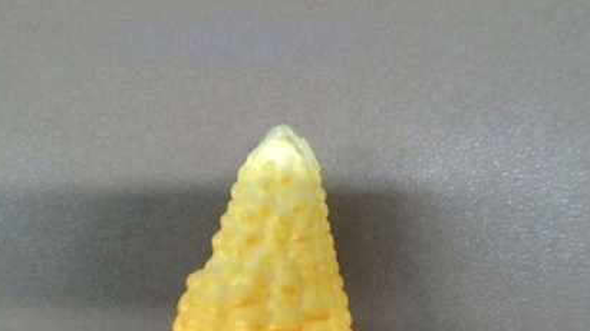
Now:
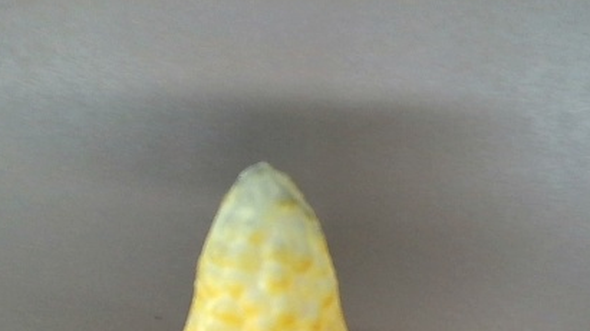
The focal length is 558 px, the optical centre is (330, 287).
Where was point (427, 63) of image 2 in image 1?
out of view
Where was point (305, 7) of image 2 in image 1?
out of view
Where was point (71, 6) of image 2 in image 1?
out of view
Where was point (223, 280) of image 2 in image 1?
moved
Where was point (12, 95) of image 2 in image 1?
out of view
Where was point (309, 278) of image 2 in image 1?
moved
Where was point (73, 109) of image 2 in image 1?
out of view
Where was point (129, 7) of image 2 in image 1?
out of view
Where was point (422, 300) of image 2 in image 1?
out of view
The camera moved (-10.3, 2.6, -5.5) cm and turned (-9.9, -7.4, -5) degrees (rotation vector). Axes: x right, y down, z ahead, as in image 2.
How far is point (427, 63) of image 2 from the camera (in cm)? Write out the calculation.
In image 1: out of view, so can't triangulate
Depth by eye ≈ 20.3 cm
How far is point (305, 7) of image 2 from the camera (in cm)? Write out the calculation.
In image 1: out of view, so can't triangulate
Depth by eye ≈ 20.6 cm
